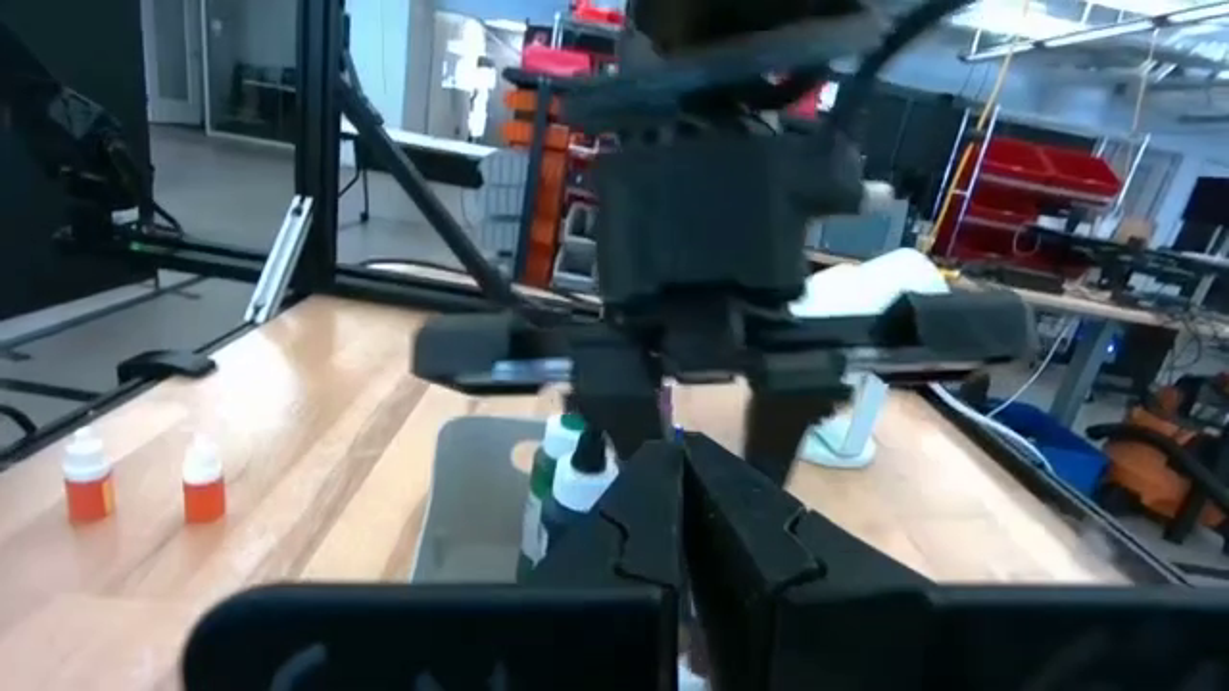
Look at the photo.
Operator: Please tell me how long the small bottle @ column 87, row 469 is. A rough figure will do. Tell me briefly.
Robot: The physical length of the small bottle @ column 87, row 469 comes to roughly 2 inches.
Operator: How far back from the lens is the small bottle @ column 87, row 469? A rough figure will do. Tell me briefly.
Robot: In camera coordinates, the small bottle @ column 87, row 469 has a depth of 12 inches.
